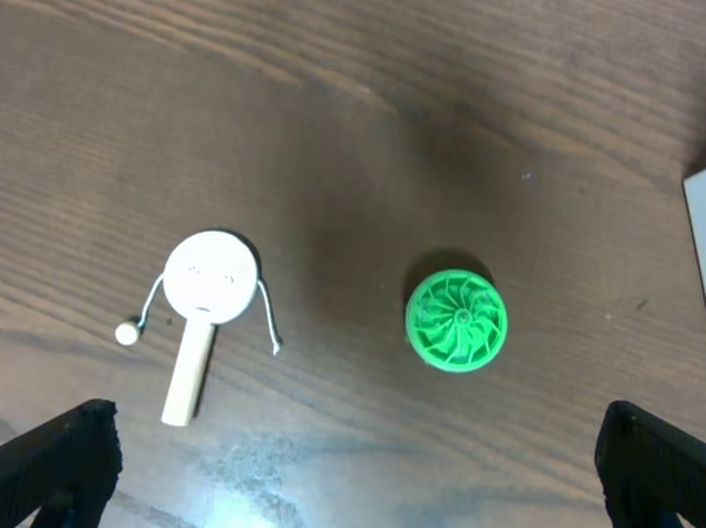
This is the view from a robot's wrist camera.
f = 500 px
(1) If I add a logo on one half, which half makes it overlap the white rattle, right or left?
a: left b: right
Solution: a
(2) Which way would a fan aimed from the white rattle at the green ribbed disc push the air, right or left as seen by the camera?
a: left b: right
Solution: b
